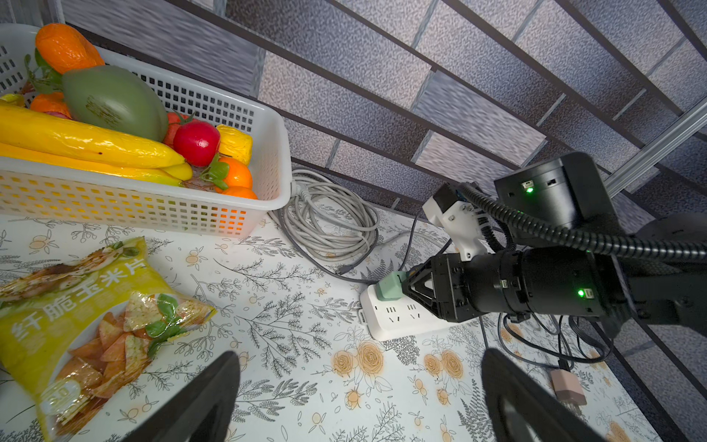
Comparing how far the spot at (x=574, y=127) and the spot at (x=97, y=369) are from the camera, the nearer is the spot at (x=97, y=369).
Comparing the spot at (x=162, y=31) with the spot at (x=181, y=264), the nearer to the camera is the spot at (x=181, y=264).
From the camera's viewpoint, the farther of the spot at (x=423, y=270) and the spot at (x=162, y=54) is the spot at (x=162, y=54).
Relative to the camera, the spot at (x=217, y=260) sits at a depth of 33.8 centimetres.
